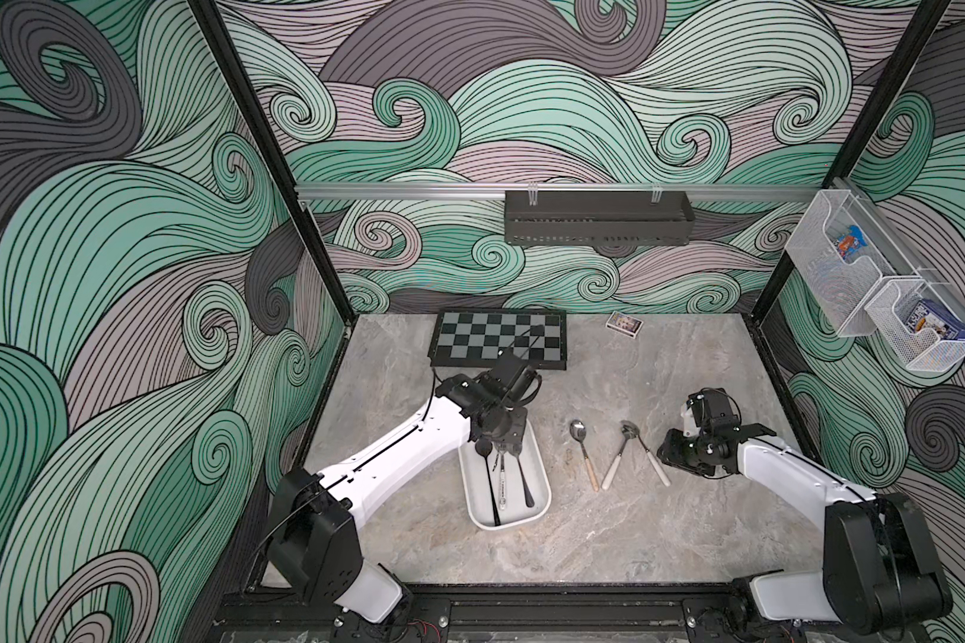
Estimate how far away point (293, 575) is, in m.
0.438
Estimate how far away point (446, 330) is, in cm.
115.2
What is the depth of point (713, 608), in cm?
75.9
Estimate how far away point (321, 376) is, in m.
1.144
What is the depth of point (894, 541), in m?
0.470
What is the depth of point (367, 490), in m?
0.449
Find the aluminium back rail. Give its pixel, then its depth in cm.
(559, 188), 95.9 cm
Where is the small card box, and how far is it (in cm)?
(629, 326), 119.9 cm
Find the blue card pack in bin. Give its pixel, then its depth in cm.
(923, 313), 68.6 cm
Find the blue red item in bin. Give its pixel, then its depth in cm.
(849, 245), 84.8 cm
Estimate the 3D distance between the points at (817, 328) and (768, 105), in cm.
51.5
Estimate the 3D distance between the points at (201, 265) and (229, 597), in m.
0.596
